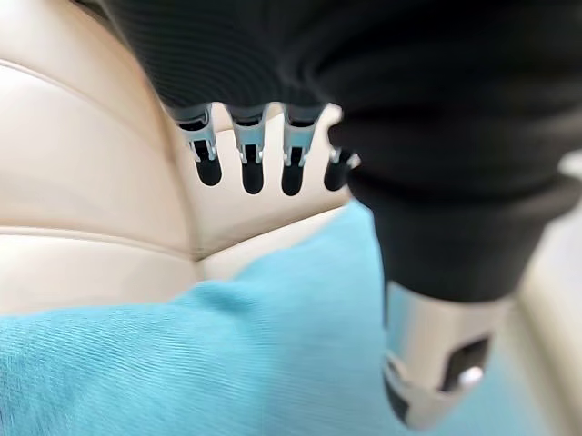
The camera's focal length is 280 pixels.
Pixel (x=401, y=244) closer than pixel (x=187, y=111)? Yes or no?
Yes.
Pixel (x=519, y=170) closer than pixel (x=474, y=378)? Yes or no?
Yes.
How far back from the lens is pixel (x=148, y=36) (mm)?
Looks like 65 mm.
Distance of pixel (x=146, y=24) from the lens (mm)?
Pixel (x=146, y=24) sits about 62 mm away.
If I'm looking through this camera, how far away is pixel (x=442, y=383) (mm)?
Looks like 74 mm.
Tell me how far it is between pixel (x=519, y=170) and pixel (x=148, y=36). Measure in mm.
Around 81 mm.
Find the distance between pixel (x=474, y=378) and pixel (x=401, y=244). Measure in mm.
Around 43 mm.
